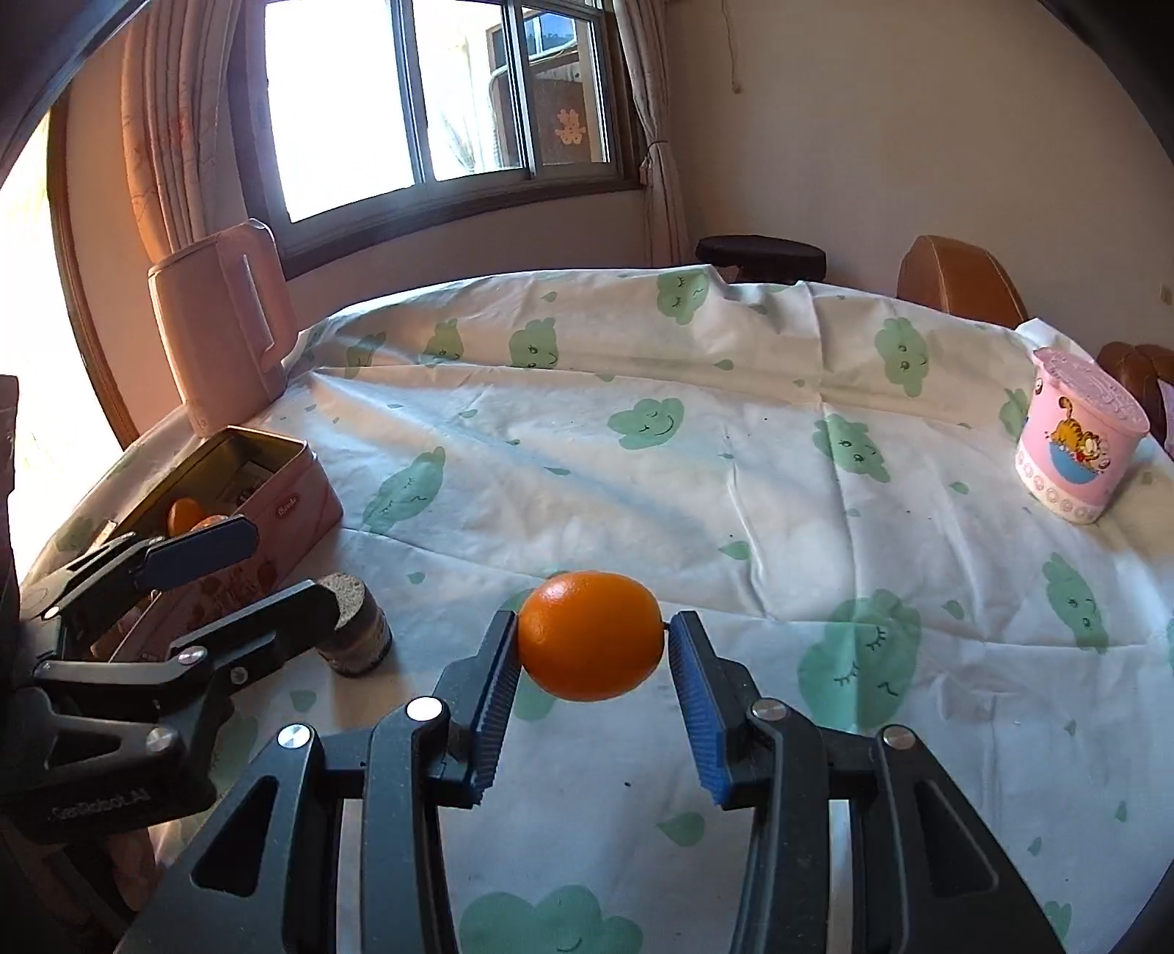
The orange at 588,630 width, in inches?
1.4
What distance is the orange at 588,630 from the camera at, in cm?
10.3
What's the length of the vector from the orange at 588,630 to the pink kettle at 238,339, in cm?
48.7
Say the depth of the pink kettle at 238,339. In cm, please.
34.2
